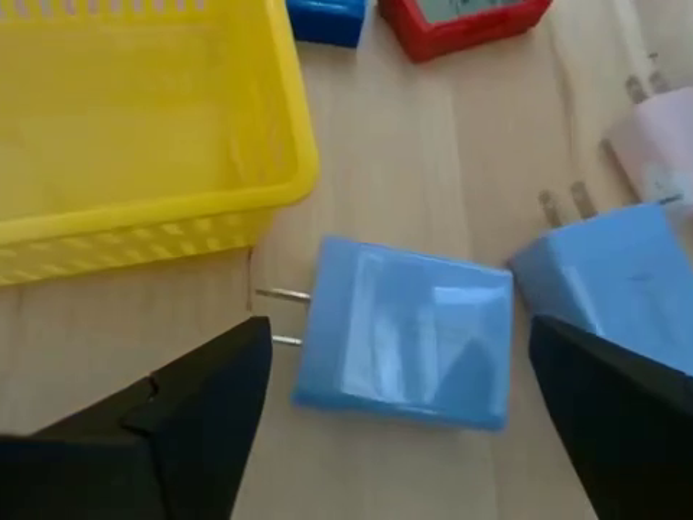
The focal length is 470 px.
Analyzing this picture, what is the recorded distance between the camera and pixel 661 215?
0.144 metres

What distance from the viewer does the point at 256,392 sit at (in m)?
0.096

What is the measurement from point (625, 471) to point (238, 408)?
6.7 cm

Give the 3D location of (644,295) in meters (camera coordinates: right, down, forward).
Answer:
(0.088, 0.010, 0.134)

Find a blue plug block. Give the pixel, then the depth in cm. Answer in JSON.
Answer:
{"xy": [406, 351], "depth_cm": 12.2}

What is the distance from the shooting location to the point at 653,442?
6.7 centimetres

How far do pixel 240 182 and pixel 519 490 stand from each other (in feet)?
0.428

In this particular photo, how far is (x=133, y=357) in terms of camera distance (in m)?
0.137

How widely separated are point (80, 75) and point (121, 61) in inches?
0.57

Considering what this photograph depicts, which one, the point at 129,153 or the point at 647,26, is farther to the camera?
the point at 647,26

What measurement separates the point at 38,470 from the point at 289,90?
0.280 ft

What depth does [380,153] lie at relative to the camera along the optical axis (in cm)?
16.8

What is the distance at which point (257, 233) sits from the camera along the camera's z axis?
0.127 meters

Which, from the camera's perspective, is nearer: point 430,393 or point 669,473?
point 669,473

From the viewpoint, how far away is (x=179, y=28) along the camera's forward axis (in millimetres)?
173

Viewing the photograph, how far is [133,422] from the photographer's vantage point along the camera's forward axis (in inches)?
2.41

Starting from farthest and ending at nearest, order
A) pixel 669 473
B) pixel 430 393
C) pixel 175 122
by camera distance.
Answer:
pixel 175 122
pixel 430 393
pixel 669 473

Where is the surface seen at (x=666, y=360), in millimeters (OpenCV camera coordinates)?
(91, 29, 129)
